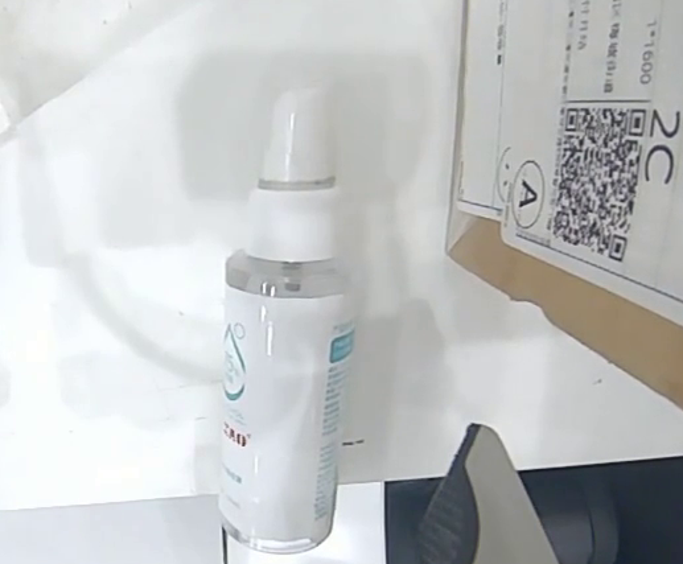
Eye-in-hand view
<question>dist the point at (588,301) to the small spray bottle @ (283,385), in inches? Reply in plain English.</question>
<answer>Measured in 3D, the distance from the point at (588,301) to the small spray bottle @ (283,385) is 3.1 inches.</answer>
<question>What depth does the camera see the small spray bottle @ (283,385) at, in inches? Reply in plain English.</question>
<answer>The depth at the small spray bottle @ (283,385) is 7.3 inches.</answer>
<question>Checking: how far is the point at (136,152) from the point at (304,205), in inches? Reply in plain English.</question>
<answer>The actual distance between the point at (136,152) and the point at (304,205) is close to 2.2 inches.</answer>
